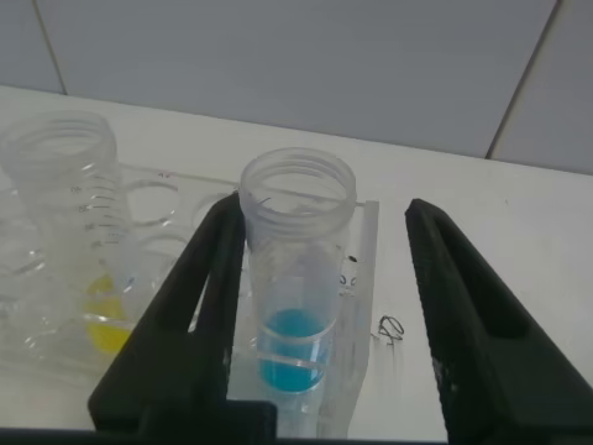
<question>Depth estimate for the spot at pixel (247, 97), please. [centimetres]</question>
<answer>35.2 centimetres.</answer>
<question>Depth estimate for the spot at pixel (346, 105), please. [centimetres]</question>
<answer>34.0 centimetres.</answer>
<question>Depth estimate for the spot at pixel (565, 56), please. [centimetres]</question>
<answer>28.4 centimetres.</answer>
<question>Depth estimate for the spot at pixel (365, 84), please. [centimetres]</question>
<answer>32.5 centimetres.</answer>
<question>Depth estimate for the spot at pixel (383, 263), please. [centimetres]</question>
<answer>25.1 centimetres.</answer>
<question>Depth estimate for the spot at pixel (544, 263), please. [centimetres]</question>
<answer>26.0 centimetres.</answer>
